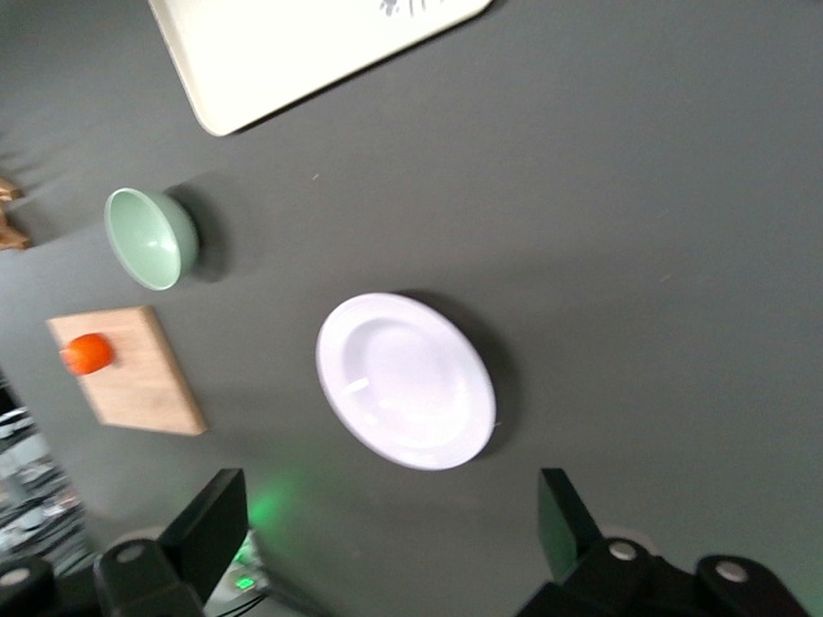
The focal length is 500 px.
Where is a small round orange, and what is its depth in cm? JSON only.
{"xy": [90, 352], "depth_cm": 87.2}
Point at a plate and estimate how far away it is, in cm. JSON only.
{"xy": [406, 384], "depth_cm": 57.8}
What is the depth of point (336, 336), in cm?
56.8
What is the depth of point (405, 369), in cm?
57.0
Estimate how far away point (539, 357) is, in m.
0.49
